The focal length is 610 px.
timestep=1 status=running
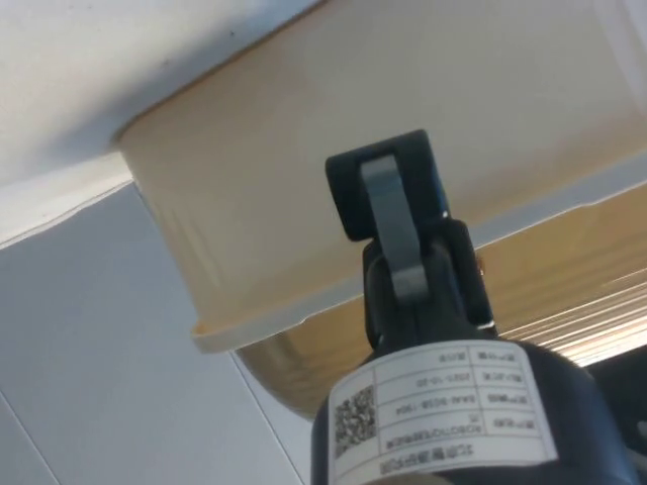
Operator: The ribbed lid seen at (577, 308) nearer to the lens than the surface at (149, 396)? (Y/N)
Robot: Y.
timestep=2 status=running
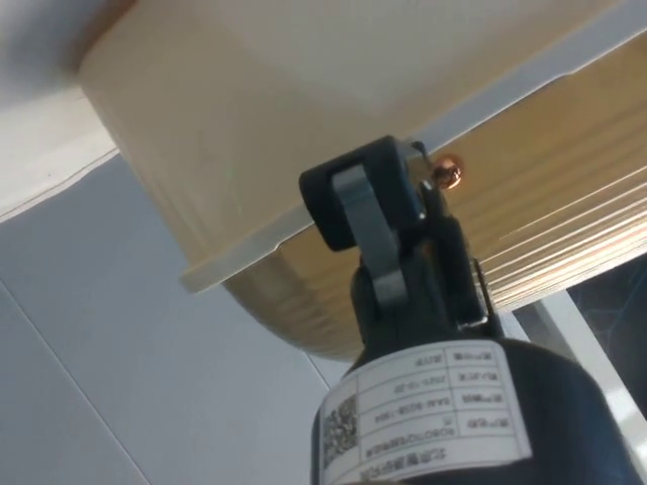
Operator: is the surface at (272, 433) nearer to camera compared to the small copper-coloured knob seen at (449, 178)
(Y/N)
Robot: N.
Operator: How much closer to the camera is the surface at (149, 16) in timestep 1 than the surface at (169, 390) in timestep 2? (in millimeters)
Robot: 1111 millimeters.
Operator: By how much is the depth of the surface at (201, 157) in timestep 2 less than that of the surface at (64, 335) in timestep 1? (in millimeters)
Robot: 954 millimeters.
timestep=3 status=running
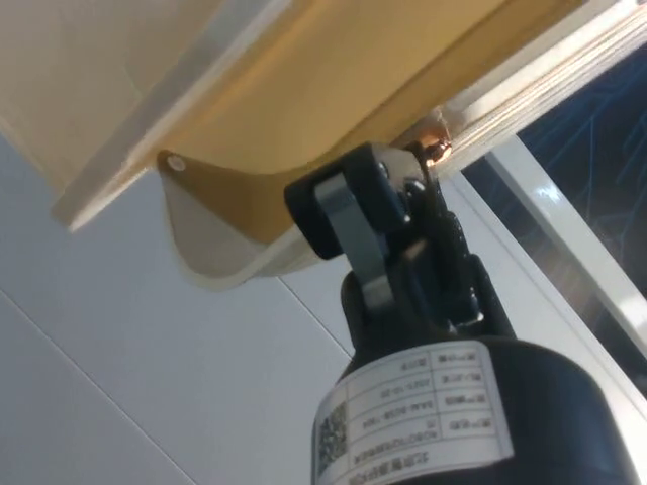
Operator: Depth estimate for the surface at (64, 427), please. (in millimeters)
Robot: 1278 millimeters.
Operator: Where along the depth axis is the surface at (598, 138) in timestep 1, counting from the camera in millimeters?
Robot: 267 millimeters.
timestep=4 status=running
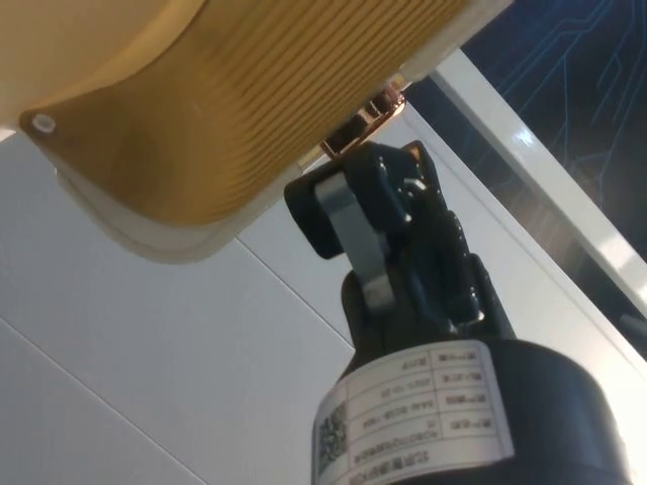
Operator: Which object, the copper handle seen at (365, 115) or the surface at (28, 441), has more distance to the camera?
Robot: The surface at (28, 441).
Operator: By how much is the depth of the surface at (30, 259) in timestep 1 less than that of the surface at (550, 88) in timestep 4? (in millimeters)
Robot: 825 millimeters.
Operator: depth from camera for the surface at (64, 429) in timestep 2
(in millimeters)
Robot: 1283 millimeters.
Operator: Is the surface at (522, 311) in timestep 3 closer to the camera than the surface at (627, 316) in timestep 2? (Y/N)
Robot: Y.
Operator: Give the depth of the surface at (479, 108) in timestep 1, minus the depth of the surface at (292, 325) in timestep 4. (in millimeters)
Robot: -1022 millimeters.
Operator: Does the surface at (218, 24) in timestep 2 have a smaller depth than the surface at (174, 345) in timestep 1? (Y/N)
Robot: Y.
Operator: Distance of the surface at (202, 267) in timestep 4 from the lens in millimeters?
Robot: 1241 millimeters.
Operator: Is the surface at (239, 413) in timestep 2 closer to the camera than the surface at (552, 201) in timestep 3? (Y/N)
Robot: Y.
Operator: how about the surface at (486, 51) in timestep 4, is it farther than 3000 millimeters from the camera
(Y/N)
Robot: N.
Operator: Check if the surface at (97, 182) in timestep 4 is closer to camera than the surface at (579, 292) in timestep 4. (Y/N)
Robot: Y.
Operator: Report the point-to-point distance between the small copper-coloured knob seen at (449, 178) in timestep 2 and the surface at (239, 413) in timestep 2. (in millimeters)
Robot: 1167 millimeters.
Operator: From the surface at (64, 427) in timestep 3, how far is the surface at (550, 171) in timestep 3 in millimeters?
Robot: 1653 millimeters.
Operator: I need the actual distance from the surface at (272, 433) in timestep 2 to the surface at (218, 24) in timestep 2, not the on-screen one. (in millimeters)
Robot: 1191 millimeters.
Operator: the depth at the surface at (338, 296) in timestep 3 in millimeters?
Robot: 1312 millimeters.
